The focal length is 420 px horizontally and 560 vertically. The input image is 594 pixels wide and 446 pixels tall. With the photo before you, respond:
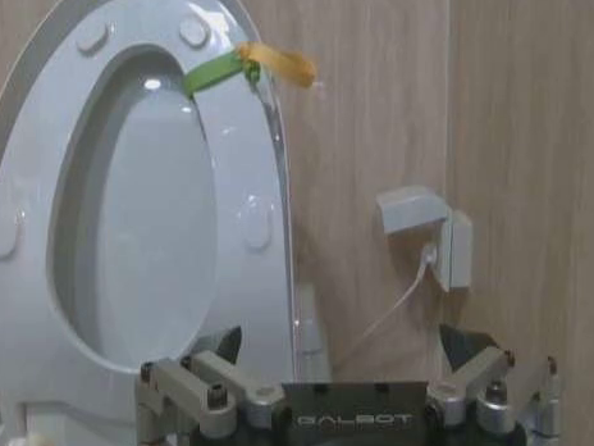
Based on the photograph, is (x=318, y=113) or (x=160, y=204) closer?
(x=160, y=204)

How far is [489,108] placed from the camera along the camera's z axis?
2.059 ft

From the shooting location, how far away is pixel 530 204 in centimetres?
50.6

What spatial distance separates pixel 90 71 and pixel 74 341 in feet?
0.84

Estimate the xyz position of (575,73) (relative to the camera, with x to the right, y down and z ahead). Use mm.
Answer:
(297, -119, 414)

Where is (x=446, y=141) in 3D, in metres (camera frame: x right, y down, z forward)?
(0.310, -0.128, 0.835)

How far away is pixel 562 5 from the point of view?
0.44m

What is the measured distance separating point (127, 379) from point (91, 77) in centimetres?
29.0

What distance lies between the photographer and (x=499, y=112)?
1.943 ft

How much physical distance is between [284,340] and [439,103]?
1.779 ft

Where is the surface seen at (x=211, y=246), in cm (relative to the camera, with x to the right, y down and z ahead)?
(-11.6, 2.3, 57.1)

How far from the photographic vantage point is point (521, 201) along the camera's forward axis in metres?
0.53

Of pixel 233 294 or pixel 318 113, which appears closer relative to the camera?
pixel 233 294

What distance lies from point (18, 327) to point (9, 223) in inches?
3.71

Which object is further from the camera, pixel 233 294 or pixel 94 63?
pixel 94 63

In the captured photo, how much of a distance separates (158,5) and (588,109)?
522mm

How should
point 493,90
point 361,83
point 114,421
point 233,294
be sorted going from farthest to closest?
point 361,83 > point 493,90 > point 114,421 > point 233,294

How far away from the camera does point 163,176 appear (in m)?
0.58

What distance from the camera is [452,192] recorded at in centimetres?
80.0

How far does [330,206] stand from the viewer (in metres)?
0.86

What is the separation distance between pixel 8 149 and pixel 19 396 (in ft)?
0.76

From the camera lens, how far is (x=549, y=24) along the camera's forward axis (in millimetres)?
461

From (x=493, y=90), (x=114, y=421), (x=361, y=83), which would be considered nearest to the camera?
(x=114, y=421)
